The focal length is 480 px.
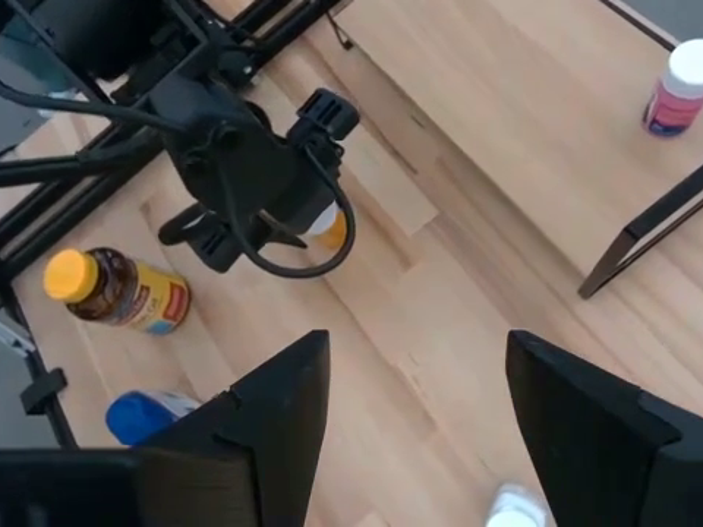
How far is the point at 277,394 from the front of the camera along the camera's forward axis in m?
0.073

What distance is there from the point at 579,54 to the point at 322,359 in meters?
0.464

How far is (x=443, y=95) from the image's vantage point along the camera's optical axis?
1.550 ft

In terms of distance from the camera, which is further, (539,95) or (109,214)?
(109,214)

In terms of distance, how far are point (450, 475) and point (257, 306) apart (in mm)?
259

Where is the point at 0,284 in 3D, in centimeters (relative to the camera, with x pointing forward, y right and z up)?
(63.7, -45.4, -2.8)

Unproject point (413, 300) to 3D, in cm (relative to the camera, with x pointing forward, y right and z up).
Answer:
(47.0, 6.2, -3.7)

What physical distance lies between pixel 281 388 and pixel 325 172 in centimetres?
28.3

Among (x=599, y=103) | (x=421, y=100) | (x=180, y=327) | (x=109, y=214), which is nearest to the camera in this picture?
(x=599, y=103)

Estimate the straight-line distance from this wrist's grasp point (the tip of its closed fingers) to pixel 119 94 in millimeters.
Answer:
262

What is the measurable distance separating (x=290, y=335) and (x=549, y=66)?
370 mm

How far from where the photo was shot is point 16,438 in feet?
1.870

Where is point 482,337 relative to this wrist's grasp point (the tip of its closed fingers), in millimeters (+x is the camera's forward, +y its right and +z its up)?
(332, 107, -50)

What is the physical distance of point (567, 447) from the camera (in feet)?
0.253

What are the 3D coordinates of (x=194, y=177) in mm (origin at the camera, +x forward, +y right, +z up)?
(273, -88, 48)

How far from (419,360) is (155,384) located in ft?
0.966

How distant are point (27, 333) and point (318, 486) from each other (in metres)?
0.424

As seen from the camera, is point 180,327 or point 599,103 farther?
point 180,327

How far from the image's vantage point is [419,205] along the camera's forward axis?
0.496 m

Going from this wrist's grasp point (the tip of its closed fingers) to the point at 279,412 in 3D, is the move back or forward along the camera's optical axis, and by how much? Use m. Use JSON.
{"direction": "back", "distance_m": 0.040}

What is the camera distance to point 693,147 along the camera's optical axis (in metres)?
0.384

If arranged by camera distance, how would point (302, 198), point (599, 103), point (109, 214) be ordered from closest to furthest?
point (302, 198)
point (599, 103)
point (109, 214)

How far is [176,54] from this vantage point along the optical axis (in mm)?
284

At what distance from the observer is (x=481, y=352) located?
17.18 inches

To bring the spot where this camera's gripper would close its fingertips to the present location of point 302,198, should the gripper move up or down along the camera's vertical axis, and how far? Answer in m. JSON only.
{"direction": "up", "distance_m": 0.065}

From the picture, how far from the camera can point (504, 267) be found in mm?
451

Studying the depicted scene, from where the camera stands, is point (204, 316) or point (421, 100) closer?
point (421, 100)
